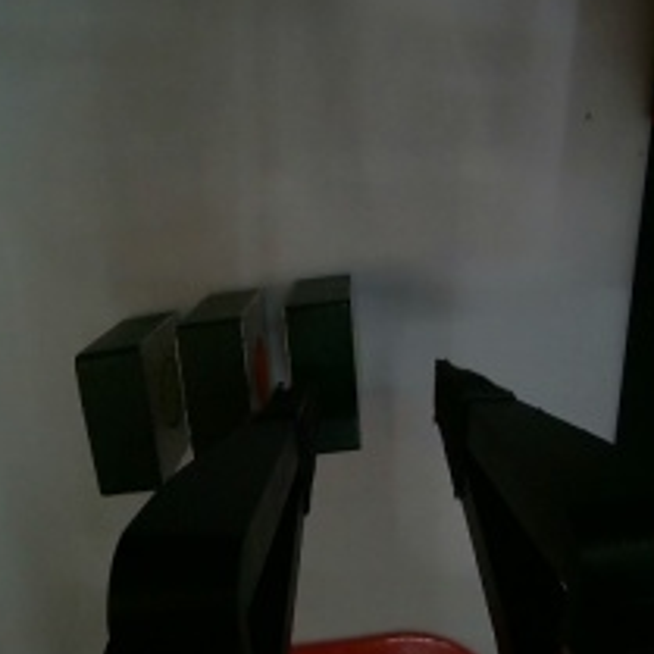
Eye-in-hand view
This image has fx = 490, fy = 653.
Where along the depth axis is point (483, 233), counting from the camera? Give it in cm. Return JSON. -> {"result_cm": 18.2}
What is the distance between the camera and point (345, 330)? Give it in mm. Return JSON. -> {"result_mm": 151}
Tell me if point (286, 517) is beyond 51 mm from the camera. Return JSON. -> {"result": true}
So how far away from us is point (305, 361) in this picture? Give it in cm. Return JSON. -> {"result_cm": 15.3}
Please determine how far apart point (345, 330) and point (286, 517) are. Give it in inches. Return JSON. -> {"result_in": 2.0}
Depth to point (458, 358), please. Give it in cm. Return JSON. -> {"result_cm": 19.0}
